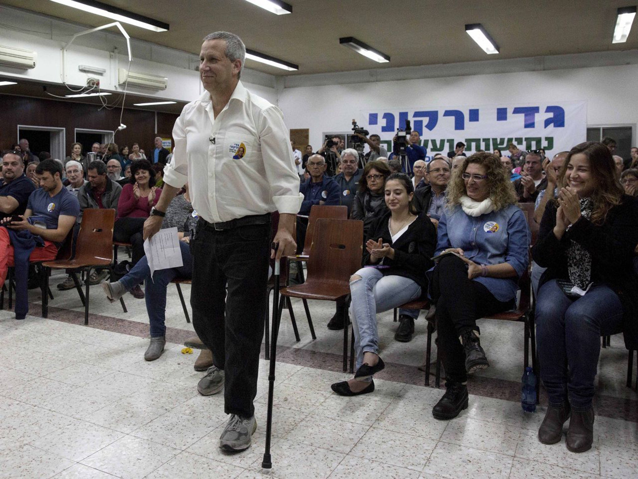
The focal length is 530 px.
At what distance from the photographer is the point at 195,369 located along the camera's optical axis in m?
2.83

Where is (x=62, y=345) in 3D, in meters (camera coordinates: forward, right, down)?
(3.25, -1.57, 0.65)

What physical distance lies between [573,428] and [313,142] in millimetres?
11432

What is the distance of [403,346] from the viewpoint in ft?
10.8

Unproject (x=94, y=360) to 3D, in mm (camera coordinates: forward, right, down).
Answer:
(2980, -1259, 680)

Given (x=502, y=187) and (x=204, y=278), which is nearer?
(x=204, y=278)

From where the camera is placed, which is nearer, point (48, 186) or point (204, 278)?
point (204, 278)

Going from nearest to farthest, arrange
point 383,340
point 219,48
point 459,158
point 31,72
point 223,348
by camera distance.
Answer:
1. point 219,48
2. point 223,348
3. point 383,340
4. point 459,158
5. point 31,72

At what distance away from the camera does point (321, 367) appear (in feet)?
9.59

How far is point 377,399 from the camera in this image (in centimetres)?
250

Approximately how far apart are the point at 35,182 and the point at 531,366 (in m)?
5.89

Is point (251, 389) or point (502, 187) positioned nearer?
point (251, 389)

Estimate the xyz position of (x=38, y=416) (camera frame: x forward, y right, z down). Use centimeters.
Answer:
(230, -121, 77)

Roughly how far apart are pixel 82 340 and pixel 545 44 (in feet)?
30.6

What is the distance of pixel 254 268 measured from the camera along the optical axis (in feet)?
6.63

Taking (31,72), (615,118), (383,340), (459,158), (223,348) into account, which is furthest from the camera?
(615,118)

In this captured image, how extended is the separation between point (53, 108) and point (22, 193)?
7.85 metres

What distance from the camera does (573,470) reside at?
1872mm

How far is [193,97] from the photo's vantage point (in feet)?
36.2

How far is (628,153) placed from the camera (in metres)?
10.2

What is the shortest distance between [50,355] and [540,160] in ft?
13.6

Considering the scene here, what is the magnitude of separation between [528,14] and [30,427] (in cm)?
803

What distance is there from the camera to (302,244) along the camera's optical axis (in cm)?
492
